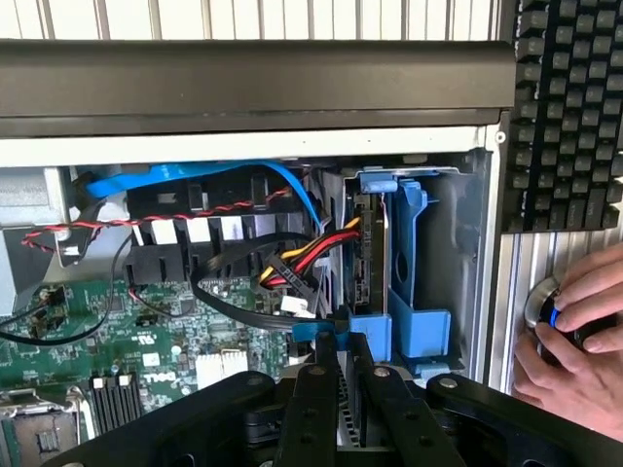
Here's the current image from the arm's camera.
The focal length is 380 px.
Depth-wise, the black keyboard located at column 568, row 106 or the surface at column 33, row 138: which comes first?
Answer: The surface at column 33, row 138
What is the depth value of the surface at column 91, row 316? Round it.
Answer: 13 inches
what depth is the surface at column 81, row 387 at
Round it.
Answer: 13 inches
